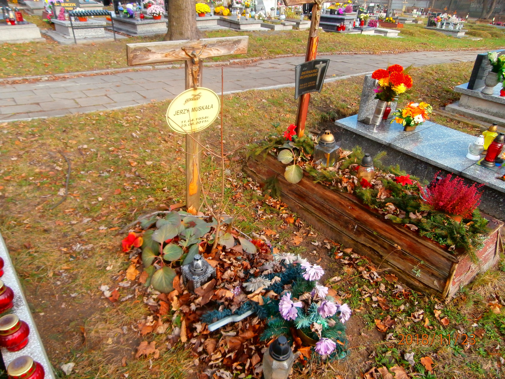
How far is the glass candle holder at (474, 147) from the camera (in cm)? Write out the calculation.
Endpoints: (480, 134), (474, 160)
Physical size ~ 21.3 cm
Size in pixels = sqrt((480 - 474)**2 + (160 - 134)**2) = 27 px
Focal length ~ 350 px
Depth = focal length * physical size / size in pixels = 350 * 21.3 / 27 = 276.1 cm
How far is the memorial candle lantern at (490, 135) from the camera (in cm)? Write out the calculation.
Endpoints: (495, 123), (485, 150)
Physical size ~ 24.4 cm
Size in pixels = sqrt((495 - 485)**2 + (150 - 123)**2) = 29 px
Depth = focal length * physical size / size in pixels = 350 * 24.4 / 29 = 294.5 cm
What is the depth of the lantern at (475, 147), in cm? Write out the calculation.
Endpoints: (480, 134), (473, 160)
Physical size ~ 21.4 cm
Size in pixels = sqrt((480 - 473)**2 + (160 - 134)**2) = 27 px
Depth = focal length * physical size / size in pixels = 350 * 21.4 / 27 = 277.4 cm
